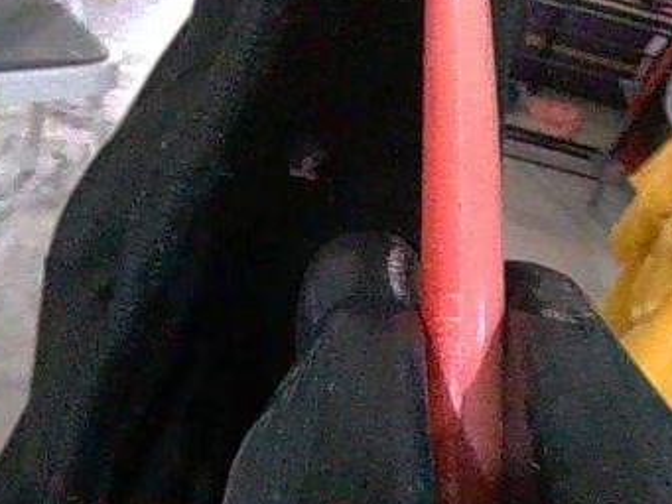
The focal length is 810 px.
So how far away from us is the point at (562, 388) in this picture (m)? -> 0.066 m
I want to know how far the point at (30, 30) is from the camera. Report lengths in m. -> 1.030 m
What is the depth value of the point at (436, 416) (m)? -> 0.073 m
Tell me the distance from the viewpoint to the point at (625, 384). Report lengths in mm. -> 66 mm
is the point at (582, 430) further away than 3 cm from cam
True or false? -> True
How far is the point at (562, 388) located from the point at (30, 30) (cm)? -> 108.6 cm
